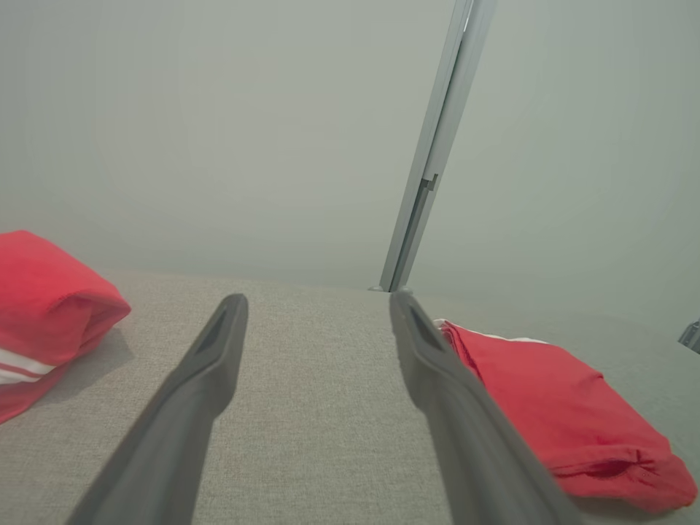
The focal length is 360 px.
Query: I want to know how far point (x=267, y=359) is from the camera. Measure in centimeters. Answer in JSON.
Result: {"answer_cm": 30.5}
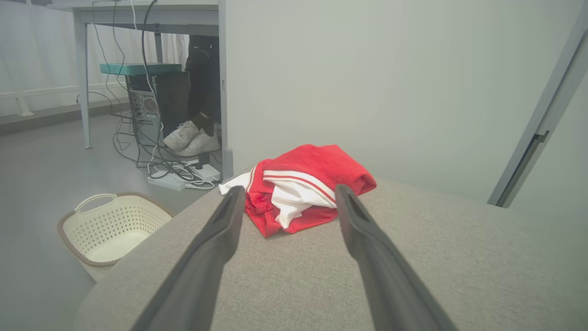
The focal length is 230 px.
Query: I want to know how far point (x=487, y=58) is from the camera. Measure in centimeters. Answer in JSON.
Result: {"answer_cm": 57.4}
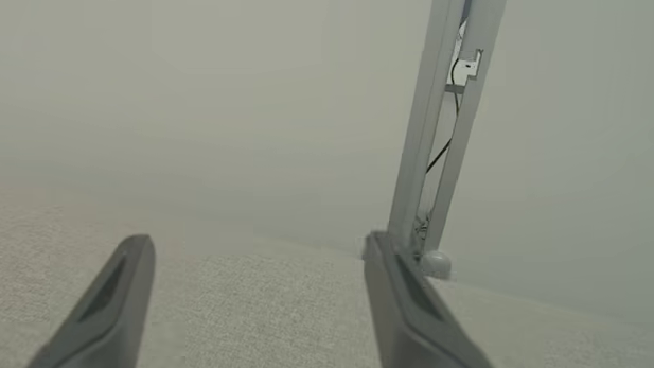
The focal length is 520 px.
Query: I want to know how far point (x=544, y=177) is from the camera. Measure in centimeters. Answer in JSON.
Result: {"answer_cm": 65.2}
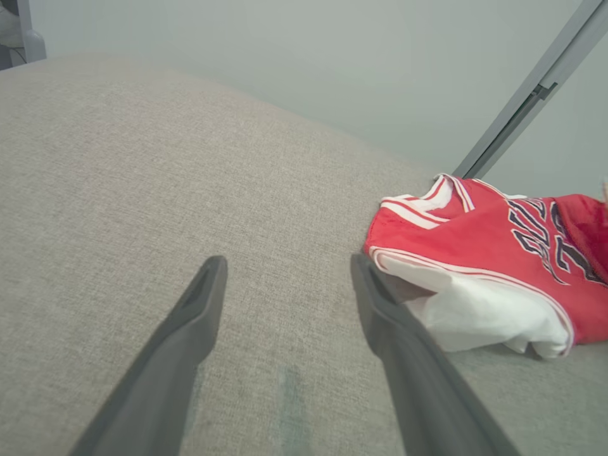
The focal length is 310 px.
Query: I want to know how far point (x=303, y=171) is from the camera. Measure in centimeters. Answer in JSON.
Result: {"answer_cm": 27.6}
